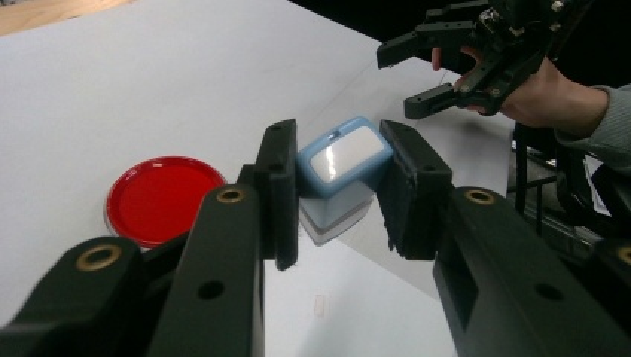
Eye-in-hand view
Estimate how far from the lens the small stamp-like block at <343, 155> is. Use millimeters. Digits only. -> 95
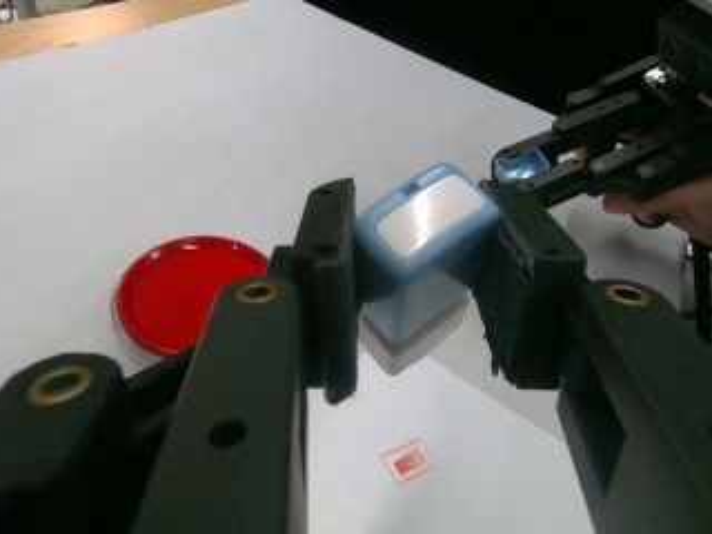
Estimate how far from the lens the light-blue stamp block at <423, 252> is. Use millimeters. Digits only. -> 87
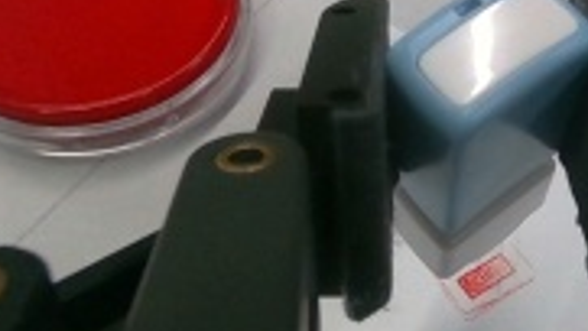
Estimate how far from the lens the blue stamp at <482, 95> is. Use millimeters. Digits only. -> 82
